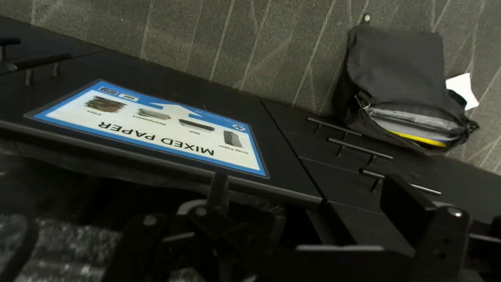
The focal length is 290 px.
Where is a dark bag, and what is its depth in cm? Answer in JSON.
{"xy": [395, 70], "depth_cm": 95.1}
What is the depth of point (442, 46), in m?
1.00
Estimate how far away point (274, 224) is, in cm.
38.7
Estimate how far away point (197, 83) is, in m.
0.77
